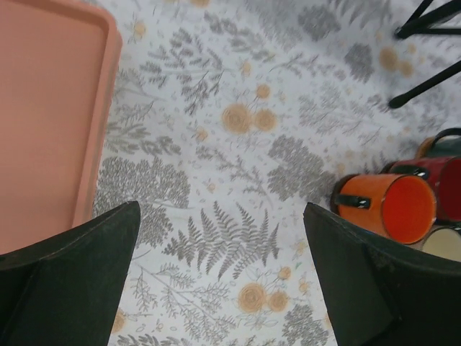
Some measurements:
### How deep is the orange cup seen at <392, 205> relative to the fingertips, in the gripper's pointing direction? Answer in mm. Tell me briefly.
Roughly 145 mm ahead of the tips.

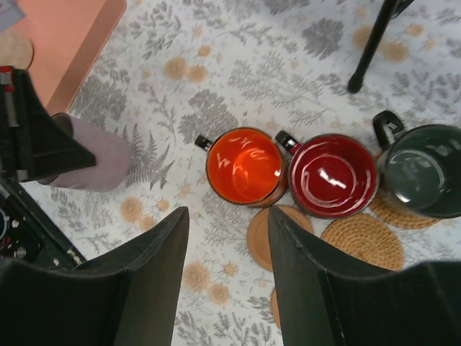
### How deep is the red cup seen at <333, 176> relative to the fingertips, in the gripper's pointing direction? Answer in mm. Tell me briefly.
Roughly 149 mm ahead of the tips.

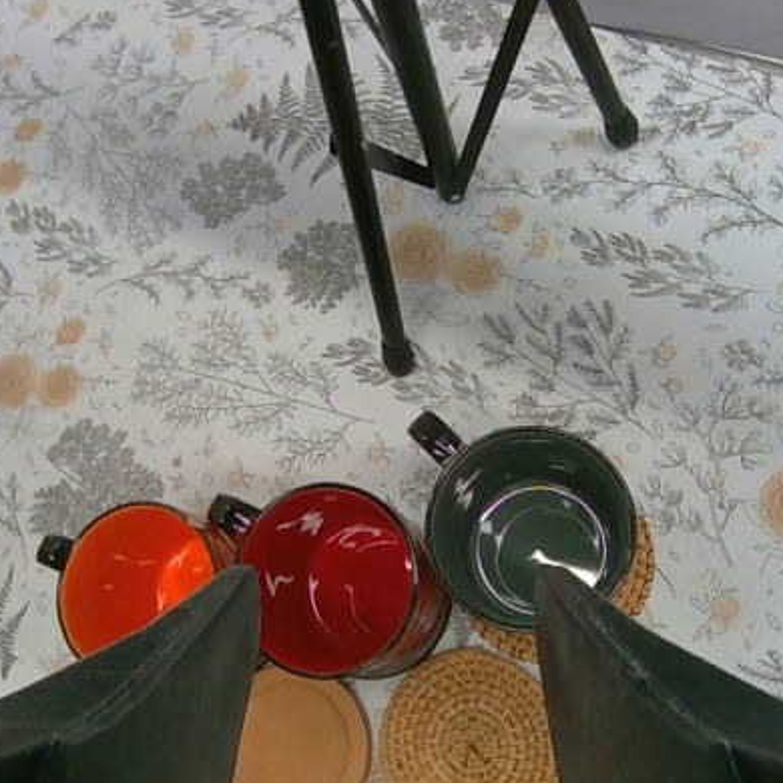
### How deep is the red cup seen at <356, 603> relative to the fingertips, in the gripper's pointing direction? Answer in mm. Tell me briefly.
Roughly 145 mm ahead of the tips.

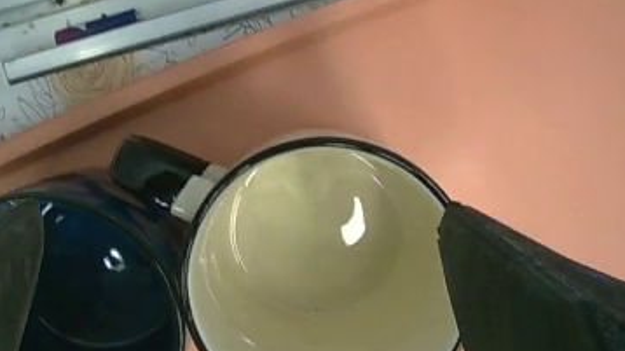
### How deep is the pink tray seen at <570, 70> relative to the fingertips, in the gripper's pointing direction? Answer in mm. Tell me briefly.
Roughly 119 mm ahead of the tips.

